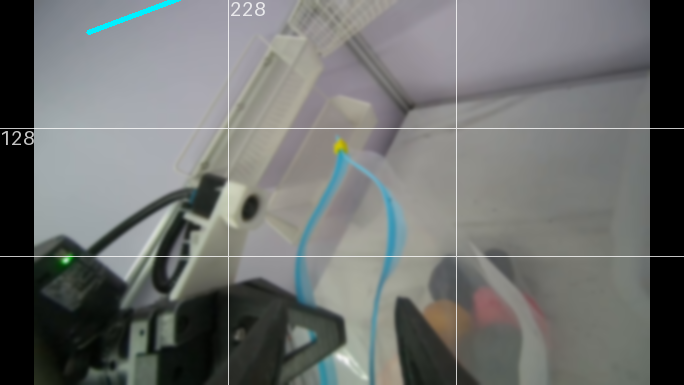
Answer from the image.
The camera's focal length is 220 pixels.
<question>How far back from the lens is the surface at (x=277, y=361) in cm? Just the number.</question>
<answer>8.3</answer>
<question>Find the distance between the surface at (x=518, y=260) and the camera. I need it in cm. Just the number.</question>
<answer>30.9</answer>
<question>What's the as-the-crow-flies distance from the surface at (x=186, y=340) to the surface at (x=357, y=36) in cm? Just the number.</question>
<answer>65.0</answer>
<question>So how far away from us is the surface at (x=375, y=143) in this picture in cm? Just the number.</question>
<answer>68.3</answer>
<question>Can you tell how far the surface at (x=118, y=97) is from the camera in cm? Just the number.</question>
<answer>39.6</answer>
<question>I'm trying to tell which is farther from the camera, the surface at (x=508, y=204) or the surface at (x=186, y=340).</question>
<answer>surface at (x=508, y=204)</answer>
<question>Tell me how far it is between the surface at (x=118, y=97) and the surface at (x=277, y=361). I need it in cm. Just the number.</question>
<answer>53.8</answer>
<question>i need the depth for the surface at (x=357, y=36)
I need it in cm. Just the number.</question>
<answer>57.0</answer>
